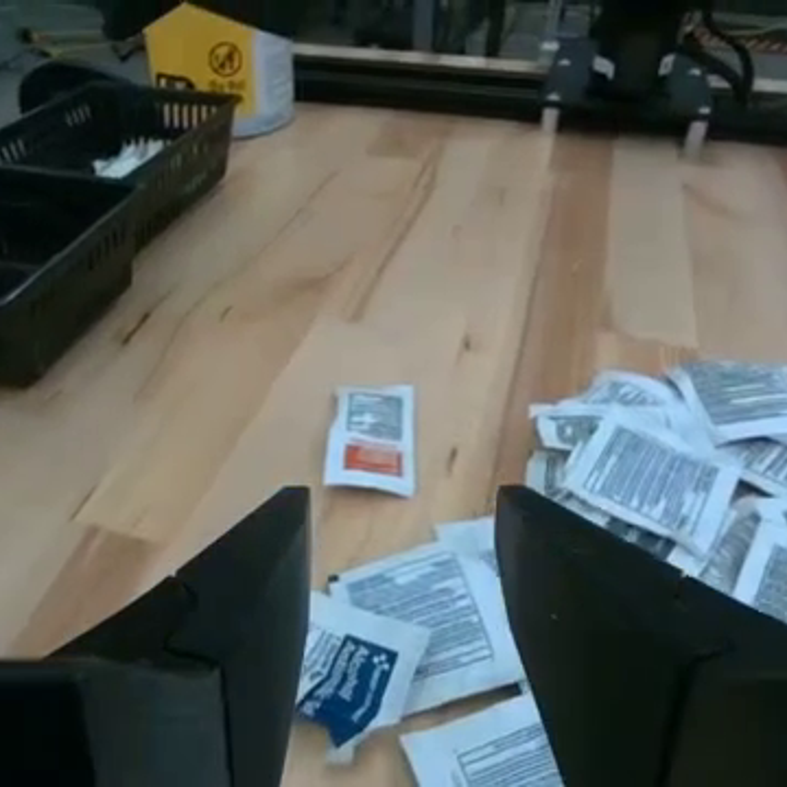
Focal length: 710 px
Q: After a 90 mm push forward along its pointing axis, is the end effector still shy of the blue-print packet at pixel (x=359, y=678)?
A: no
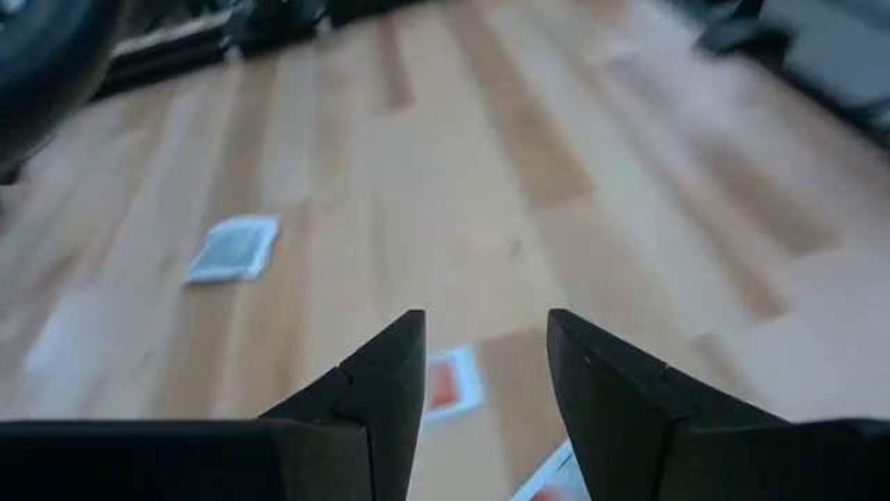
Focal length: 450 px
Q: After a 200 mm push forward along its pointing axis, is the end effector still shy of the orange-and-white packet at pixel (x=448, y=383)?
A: no
